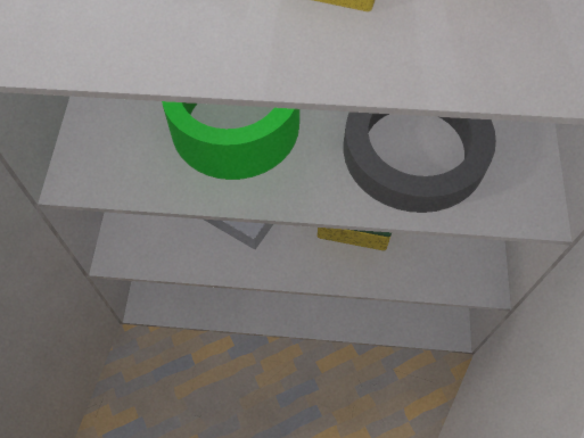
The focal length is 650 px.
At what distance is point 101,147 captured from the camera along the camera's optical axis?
1.656ft

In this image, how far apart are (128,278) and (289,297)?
0.697 feet

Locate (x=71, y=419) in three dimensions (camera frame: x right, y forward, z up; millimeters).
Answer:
(-227, 657, -206)

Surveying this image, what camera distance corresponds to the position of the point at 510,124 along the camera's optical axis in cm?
51.6

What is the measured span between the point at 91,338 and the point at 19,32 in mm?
374

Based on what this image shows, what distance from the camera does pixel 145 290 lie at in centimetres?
75.4

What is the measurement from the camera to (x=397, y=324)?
2.419ft

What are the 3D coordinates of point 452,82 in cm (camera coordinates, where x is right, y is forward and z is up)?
(8.7, 35.4, 7.4)

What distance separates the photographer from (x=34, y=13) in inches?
14.90

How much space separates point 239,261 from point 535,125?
285 millimetres

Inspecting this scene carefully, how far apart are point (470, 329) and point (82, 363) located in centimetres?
42.1

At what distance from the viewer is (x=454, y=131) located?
0.512 meters

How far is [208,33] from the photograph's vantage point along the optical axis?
0.371 meters

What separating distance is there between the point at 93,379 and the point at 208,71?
45.5 cm

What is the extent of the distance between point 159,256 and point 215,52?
29.8cm

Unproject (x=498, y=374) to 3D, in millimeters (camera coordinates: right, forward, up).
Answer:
(162, 521, -123)

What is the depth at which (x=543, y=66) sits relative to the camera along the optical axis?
1.179 ft

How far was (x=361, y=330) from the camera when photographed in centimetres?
73.4
